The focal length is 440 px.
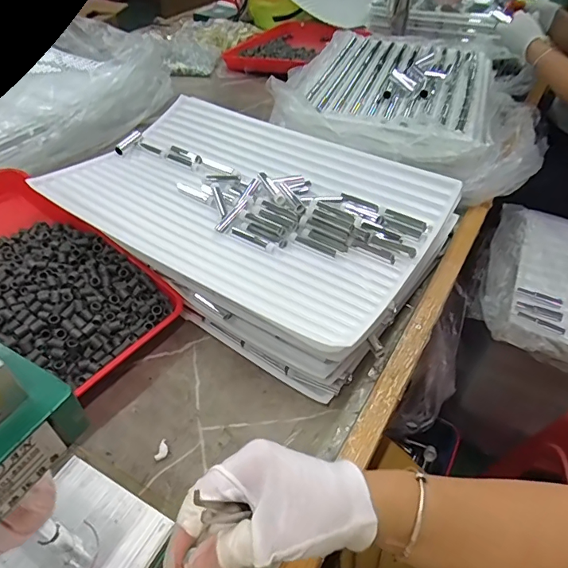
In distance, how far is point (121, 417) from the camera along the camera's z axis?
0.486m

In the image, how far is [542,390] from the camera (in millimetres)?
904

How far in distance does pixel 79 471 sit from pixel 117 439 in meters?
0.075

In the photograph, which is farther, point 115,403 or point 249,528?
point 115,403

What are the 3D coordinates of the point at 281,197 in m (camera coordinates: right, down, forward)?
(-0.004, -0.112, 0.573)

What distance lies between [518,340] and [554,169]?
0.511 m

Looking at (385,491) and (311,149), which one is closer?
(385,491)

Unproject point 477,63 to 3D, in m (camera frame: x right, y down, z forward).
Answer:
(0.405, -0.462, 0.926)

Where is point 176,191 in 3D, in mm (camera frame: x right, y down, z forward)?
(-151, -130, 622)

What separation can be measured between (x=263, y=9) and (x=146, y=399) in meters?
1.431

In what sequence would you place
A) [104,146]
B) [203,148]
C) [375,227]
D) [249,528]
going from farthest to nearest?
[104,146] > [203,148] > [375,227] > [249,528]

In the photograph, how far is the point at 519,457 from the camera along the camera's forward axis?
2.571 feet

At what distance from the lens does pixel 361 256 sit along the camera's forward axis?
1.746 feet

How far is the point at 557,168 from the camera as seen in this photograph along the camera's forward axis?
1043mm

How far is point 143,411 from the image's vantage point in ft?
1.598

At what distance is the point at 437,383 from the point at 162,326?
0.519 m

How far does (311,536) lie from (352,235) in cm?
35.7

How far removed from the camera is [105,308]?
1.784 feet

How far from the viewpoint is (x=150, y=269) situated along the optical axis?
0.580m

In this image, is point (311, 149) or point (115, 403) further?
point (311, 149)

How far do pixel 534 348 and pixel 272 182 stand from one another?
21.66 inches

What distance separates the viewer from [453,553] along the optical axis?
29.6cm

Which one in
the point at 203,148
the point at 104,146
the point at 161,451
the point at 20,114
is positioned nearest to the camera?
the point at 161,451
